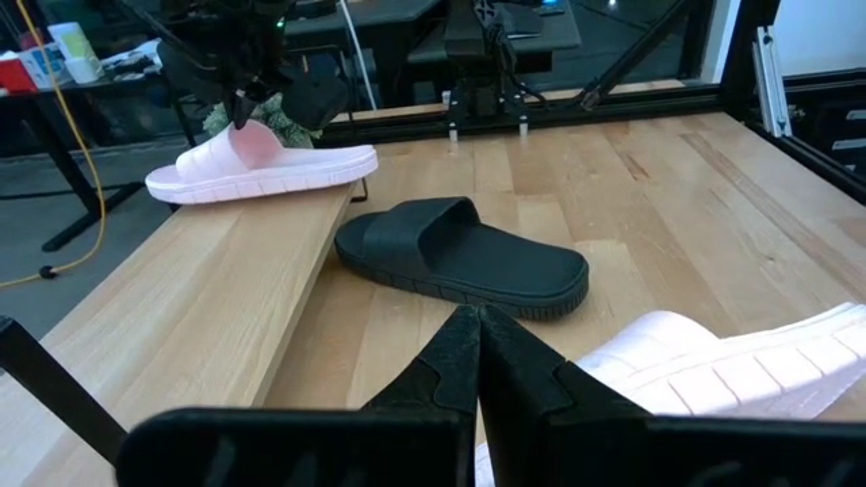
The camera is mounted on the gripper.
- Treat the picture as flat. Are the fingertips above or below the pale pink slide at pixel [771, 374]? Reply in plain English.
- The fingertips appear above the pale pink slide at pixel [771, 374] in the picture.
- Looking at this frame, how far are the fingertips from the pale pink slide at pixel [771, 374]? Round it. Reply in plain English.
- Straight-line range from the fingertips to the pale pink slide at pixel [771, 374]: 0.17 m.
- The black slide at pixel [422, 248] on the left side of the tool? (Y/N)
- Y
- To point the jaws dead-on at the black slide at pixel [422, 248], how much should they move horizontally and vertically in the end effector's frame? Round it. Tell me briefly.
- Move the gripper 0.02 m left and 0.07 m down.
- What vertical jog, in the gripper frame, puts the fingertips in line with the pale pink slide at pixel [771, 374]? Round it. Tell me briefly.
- Go 0.06 m down.
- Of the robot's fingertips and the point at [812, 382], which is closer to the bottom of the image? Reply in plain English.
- The point at [812, 382] is closer to the bottom edge than the robot's fingertips.
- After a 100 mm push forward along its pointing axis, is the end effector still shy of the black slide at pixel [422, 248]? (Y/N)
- Y
